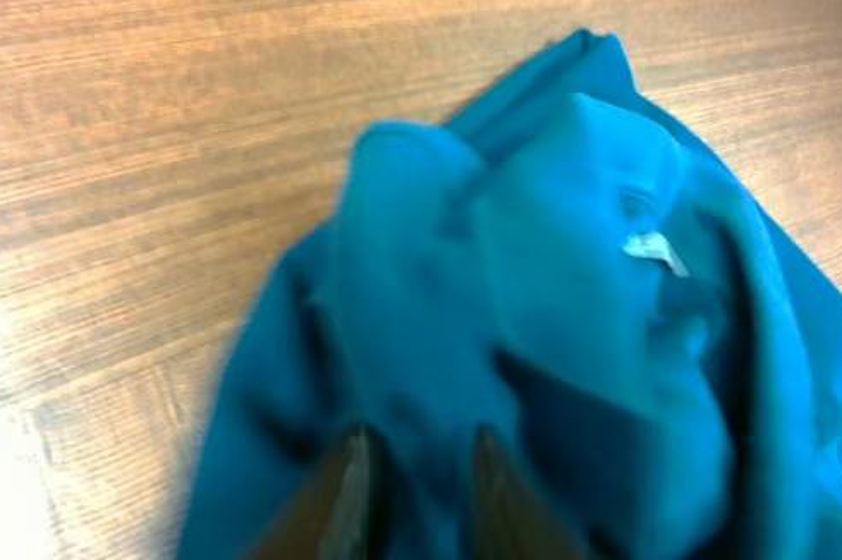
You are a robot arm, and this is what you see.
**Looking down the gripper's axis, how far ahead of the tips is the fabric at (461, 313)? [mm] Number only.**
90

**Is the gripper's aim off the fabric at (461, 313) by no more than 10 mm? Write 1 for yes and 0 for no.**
0

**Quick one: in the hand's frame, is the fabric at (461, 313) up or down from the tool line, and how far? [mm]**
down 29

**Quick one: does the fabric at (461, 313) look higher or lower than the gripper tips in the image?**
higher

